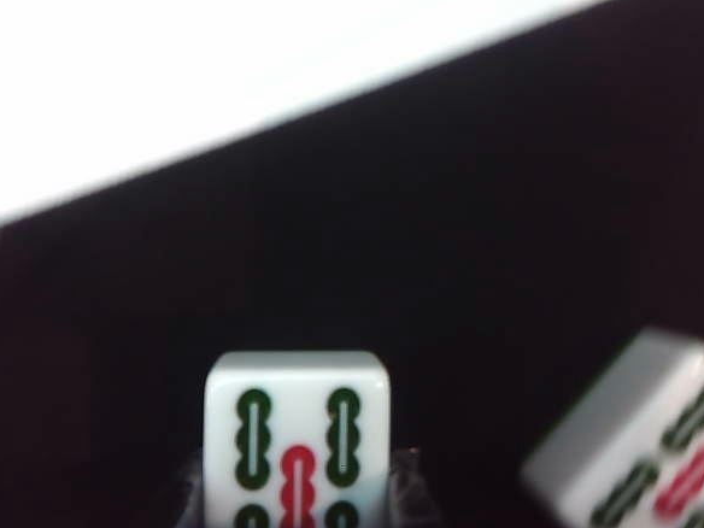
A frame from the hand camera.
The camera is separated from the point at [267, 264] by 0.12 metres.
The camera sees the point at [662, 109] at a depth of 0.12 metres.
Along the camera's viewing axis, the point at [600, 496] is 0.10 metres out.
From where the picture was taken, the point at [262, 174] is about 0.12 metres away.
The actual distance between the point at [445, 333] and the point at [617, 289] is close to 0.04 metres.
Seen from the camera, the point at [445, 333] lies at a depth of 0.12 metres.
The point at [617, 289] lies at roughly 0.12 metres from the camera.
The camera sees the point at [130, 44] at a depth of 0.12 metres.
